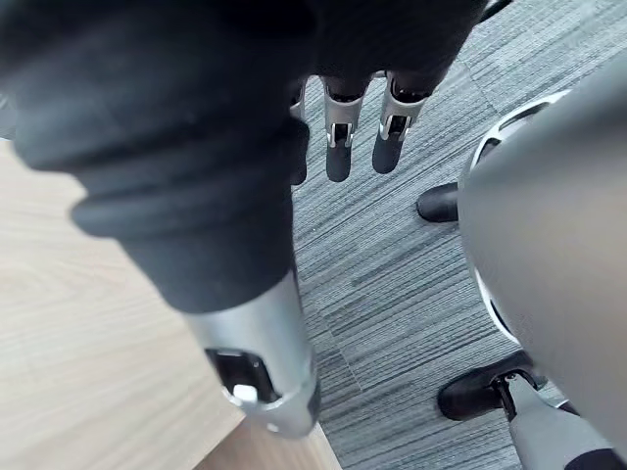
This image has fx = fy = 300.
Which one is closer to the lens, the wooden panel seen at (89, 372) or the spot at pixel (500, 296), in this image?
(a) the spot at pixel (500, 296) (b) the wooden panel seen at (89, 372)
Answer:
(a)
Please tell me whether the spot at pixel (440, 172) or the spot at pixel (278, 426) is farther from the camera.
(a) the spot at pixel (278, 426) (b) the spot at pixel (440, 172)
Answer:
(b)
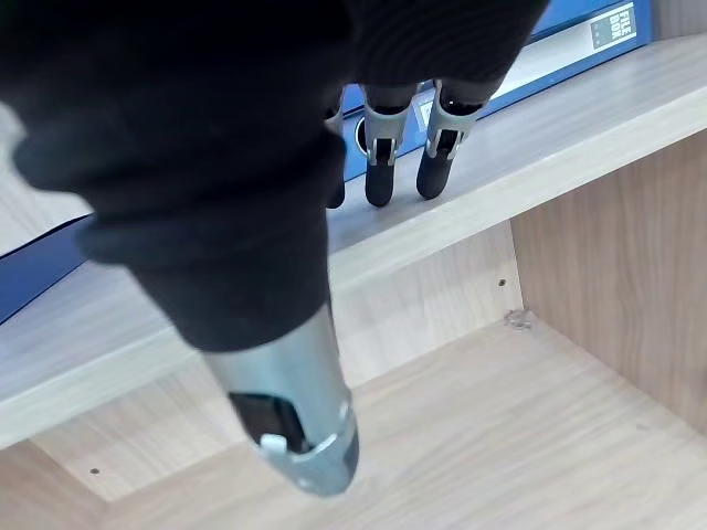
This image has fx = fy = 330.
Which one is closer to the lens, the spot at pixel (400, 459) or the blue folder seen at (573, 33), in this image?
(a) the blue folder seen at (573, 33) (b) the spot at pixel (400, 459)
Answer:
(a)
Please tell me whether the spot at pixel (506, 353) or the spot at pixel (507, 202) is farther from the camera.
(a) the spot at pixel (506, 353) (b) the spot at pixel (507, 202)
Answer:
(a)
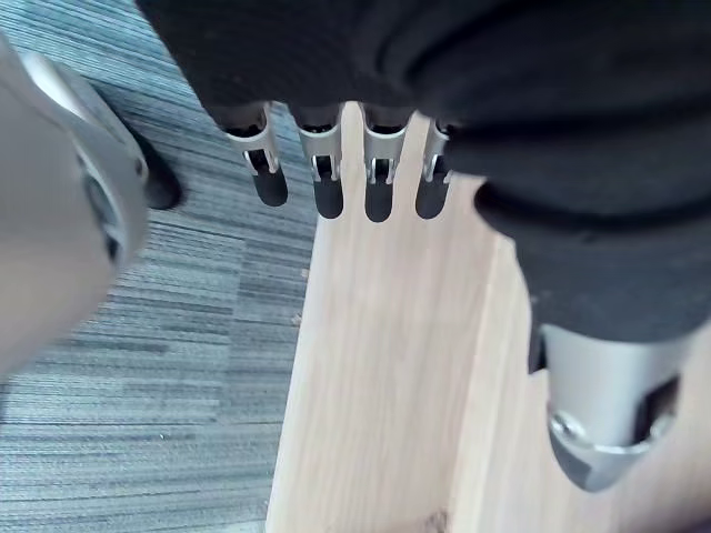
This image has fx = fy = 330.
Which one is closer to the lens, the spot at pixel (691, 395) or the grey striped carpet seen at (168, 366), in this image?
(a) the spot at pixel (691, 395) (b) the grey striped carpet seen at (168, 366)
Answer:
(a)
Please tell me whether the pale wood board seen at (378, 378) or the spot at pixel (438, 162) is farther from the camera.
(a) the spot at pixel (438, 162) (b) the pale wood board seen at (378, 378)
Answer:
(b)
